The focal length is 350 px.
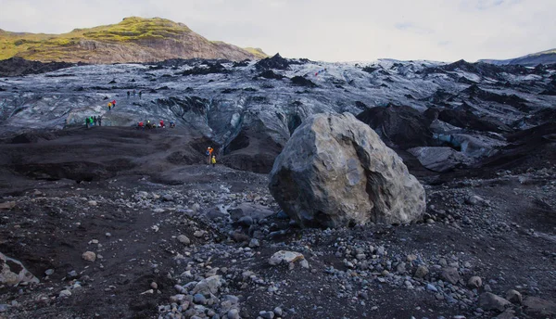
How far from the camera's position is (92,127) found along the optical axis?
96.3 ft

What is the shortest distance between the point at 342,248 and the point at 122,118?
33640mm

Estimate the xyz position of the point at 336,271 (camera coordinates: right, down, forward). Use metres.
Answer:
(1.24, 2.34, 7.26)

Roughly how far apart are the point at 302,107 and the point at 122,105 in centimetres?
2068

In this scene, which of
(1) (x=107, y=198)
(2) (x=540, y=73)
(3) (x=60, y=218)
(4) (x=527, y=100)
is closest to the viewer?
(3) (x=60, y=218)

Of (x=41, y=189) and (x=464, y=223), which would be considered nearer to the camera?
(x=464, y=223)

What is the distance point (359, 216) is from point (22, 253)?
311 inches

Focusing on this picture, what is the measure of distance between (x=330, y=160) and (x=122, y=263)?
5576 mm

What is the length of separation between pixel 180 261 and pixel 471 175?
61.3 ft

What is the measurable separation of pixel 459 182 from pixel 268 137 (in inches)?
784

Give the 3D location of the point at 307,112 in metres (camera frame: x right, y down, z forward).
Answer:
(3.50, -5.61, 41.47)

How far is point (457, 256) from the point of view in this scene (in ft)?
26.2

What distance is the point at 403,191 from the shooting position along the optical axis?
10516 millimetres

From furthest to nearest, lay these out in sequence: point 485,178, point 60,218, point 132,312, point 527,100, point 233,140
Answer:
point 527,100, point 233,140, point 485,178, point 60,218, point 132,312

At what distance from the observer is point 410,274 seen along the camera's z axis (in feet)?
24.0

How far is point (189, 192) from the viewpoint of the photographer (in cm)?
1569

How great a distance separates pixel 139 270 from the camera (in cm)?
714

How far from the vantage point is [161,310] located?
583 cm

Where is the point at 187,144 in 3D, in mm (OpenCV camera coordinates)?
(-7535, -1275, 28844)

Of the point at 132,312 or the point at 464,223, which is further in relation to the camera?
the point at 464,223

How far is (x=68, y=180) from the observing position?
1747 cm

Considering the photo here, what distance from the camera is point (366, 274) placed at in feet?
23.7

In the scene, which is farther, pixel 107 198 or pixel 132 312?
pixel 107 198
